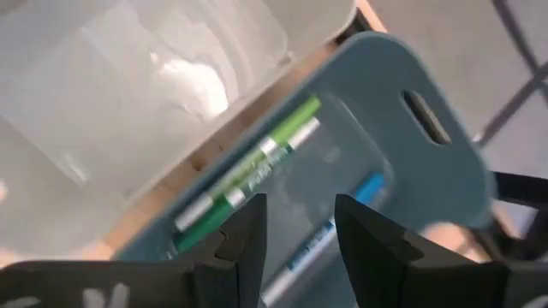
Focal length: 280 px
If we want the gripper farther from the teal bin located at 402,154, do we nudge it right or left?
Left.

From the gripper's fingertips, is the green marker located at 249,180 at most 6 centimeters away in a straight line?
No.

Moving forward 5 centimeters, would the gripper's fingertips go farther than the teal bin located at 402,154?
No.

